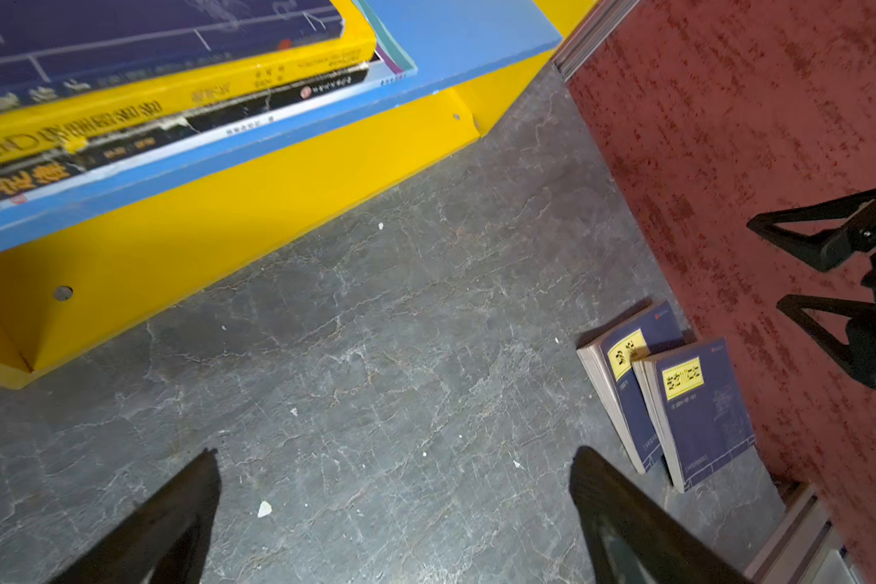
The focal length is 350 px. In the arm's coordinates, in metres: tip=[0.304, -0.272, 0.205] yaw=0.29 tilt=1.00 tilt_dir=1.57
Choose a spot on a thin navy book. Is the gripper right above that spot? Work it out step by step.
Thin navy book: at (20, 29)
Where the gripper would land: (284, 466)
Offset right in the image ≈ -0.119 m
Offset up in the image ≈ 0.114 m
Image right, in the arm's axes = (cos(yaw), sin(yaw)) = (cos(0.29), sin(0.29)) = (0.958, 0.286)
Image up, in the arm's axes = (-sin(yaw), cos(yaw)) = (-0.286, 0.958)
Move = offset right × image right + offset up × image up = -0.119 × (0.958, 0.286) + 0.114 × (-0.286, 0.958) = (-0.147, 0.075) m
Goal = tip + move = (0.304, -0.272) + (-0.147, 0.075) = (0.157, -0.197) m
Length of the move = √((-0.147)² + 0.075²) = 0.165 m
Lined up (within 0.02 m)? 0.165 ≥ 0.02, so no
